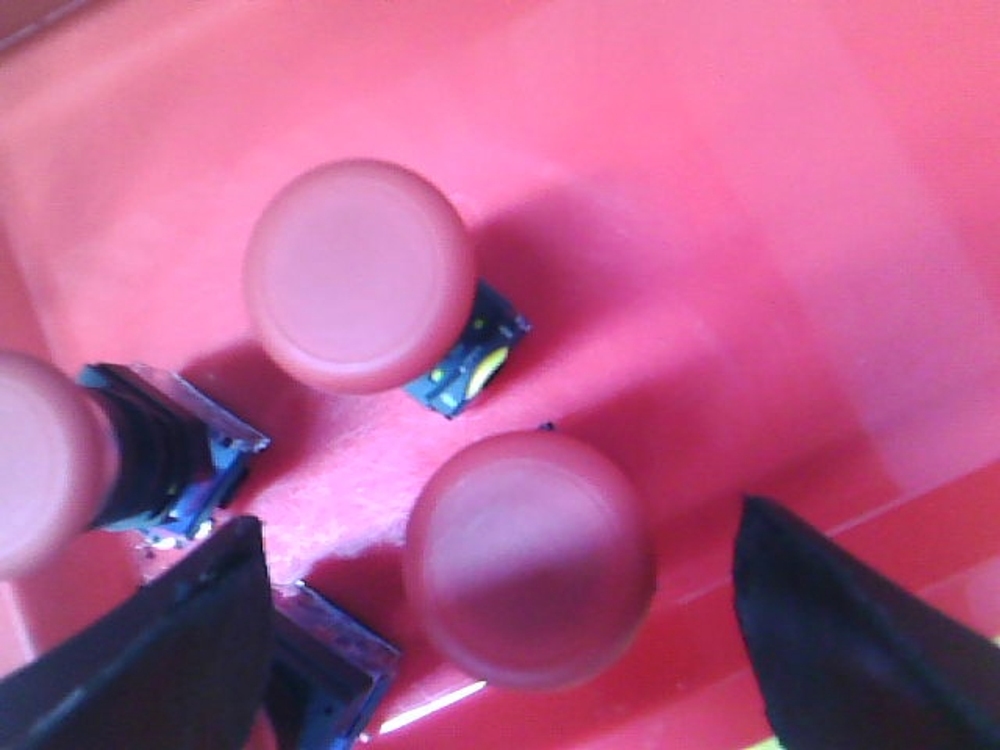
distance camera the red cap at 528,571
4.5 inches
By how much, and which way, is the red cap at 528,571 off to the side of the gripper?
0.1 inches to the right
